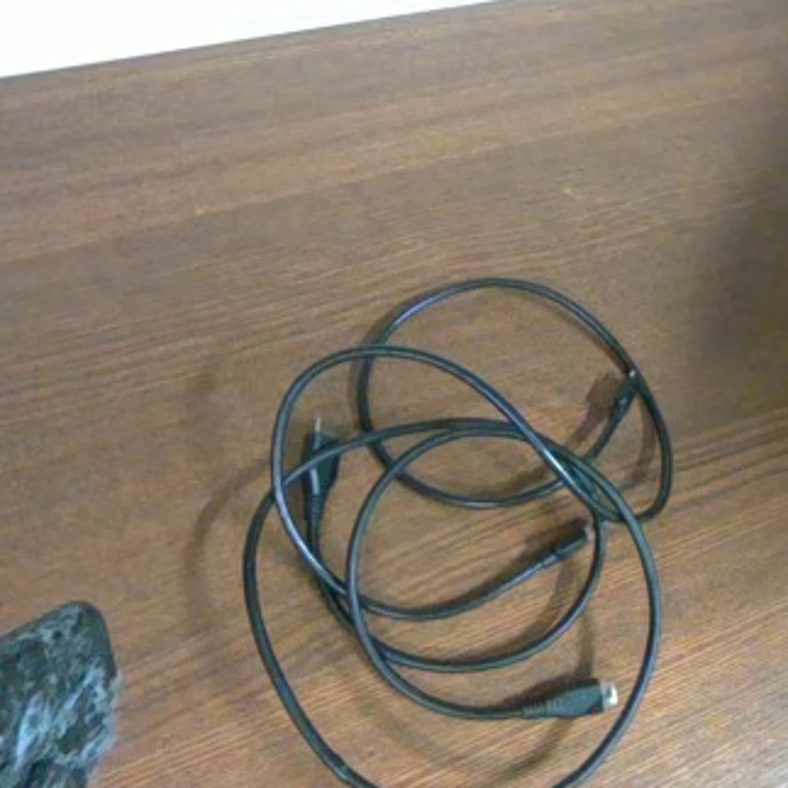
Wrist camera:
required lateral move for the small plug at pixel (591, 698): Right
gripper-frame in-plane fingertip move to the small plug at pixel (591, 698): Right: 0.039 m, then down: 0.230 m
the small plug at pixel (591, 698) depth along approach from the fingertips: 0.198 m
